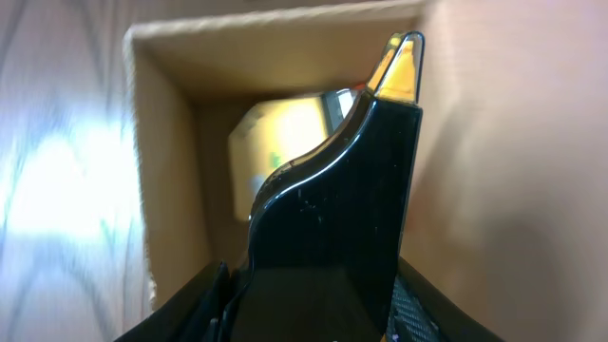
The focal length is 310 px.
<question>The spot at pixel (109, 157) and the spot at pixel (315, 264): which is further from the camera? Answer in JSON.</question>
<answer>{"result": "spot at pixel (109, 157)"}</answer>
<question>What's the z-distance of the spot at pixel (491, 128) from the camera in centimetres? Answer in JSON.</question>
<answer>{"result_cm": 13.1}</answer>
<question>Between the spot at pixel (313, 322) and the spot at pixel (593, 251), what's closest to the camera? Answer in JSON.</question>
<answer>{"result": "spot at pixel (313, 322)"}</answer>
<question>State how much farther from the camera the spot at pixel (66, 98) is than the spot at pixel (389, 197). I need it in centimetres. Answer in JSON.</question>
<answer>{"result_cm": 15.0}</answer>
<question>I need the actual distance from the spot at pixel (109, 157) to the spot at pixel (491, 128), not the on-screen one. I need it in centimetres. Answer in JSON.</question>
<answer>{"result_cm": 23.5}</answer>
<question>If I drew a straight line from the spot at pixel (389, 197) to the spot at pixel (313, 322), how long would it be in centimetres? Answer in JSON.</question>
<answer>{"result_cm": 3.7}</answer>
